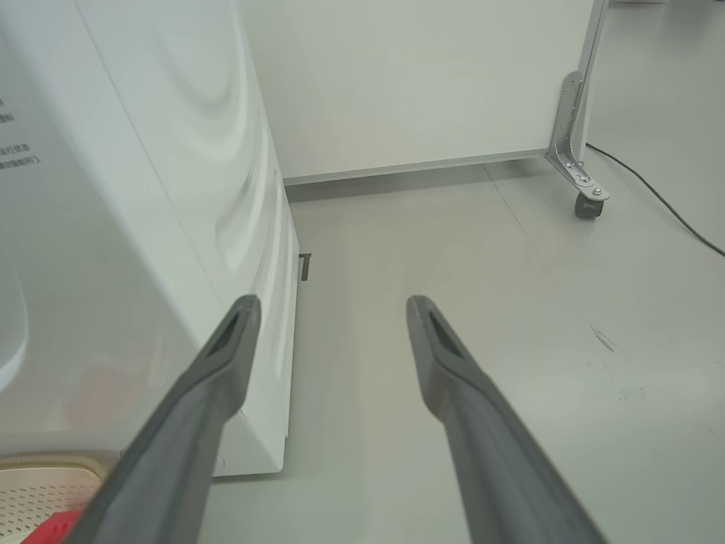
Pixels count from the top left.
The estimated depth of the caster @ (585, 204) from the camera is 77.6 cm.
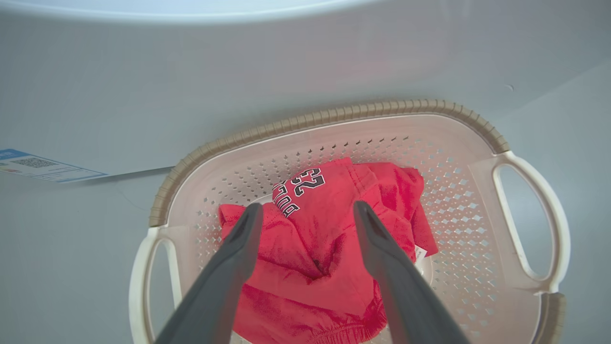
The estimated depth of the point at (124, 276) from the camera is 22.5 cm.
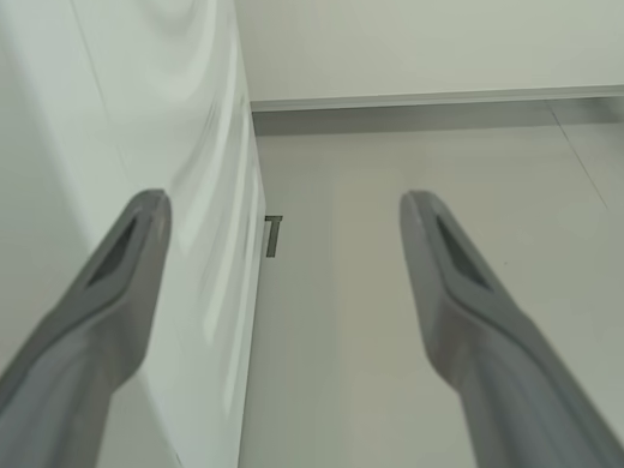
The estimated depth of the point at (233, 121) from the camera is 57.9 cm.
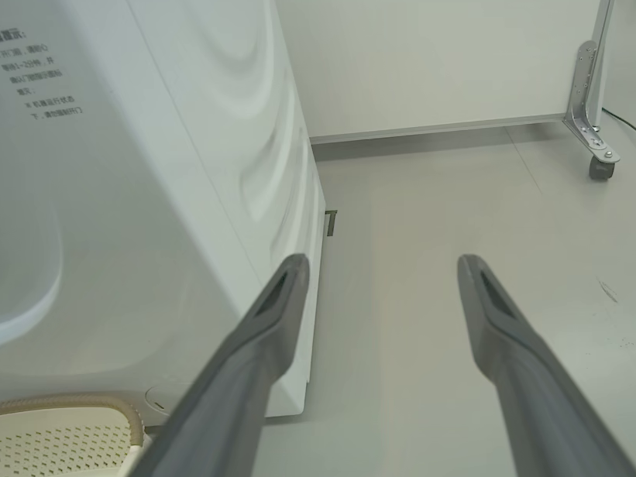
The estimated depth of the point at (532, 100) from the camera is 80.0 cm.
